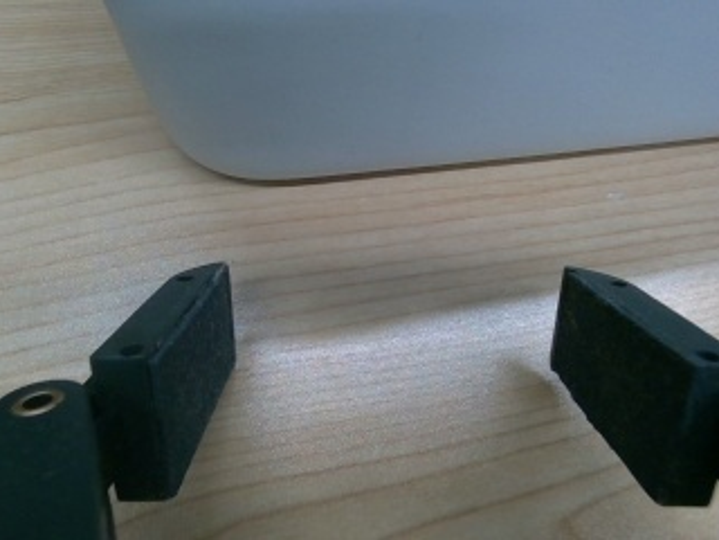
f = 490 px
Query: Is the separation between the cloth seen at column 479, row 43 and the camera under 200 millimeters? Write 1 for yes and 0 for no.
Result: I don't see any cloth in this image.
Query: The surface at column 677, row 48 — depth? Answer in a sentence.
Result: The camera is separated from the surface at column 677, row 48 by 108 millimeters.
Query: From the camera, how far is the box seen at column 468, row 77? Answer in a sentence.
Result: The z-distance from the camera to the box seen at column 468, row 77 is 106 millimeters.
